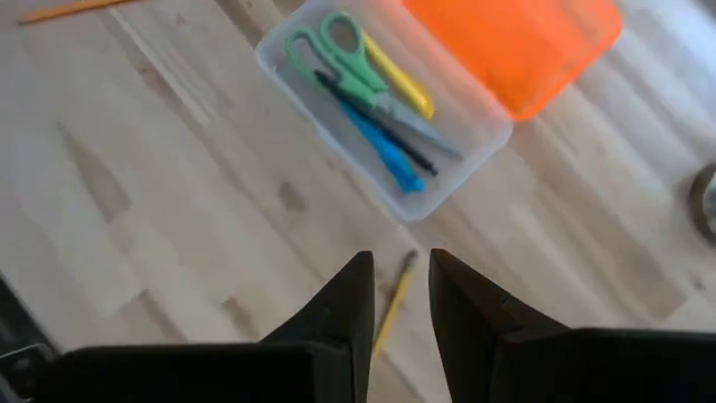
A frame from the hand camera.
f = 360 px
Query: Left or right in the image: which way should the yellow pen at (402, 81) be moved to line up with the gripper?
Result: left
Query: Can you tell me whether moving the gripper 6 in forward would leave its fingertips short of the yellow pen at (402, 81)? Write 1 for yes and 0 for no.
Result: 1
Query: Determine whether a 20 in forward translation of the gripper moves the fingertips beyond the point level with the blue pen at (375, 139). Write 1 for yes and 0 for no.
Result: 1
